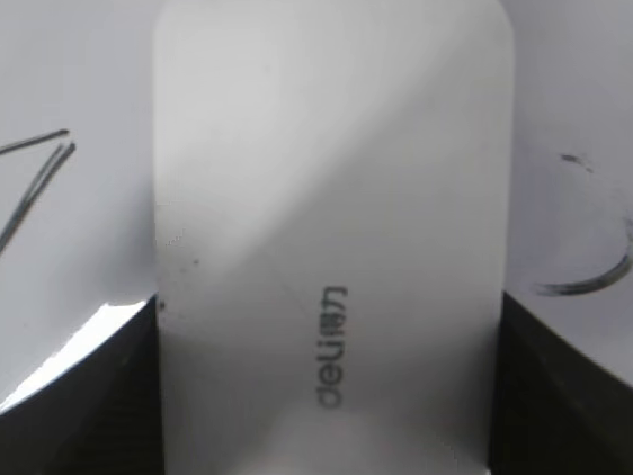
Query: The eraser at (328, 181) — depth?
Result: approximately 9.5cm
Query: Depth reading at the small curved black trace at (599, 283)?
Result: approximately 14.2cm
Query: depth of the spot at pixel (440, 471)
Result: approximately 10.4cm
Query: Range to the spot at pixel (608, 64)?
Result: approximately 13.0cm
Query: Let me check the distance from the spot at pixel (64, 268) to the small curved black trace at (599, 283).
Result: approximately 13.6cm
